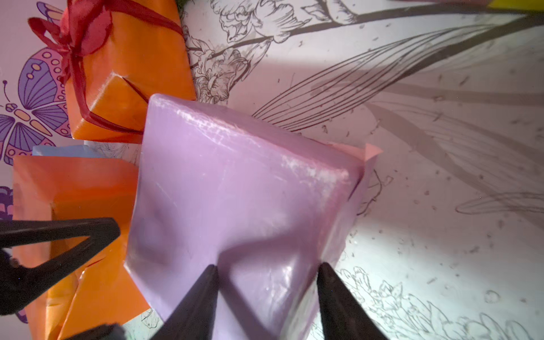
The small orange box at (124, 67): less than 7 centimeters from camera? nope
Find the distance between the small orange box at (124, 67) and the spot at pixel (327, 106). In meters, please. 0.170 meters
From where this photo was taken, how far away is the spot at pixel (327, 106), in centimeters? 14.4 centimeters
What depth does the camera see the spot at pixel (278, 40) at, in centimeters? 16.5 centimeters
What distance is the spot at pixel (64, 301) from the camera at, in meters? 0.159 meters
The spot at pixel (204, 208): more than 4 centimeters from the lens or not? yep
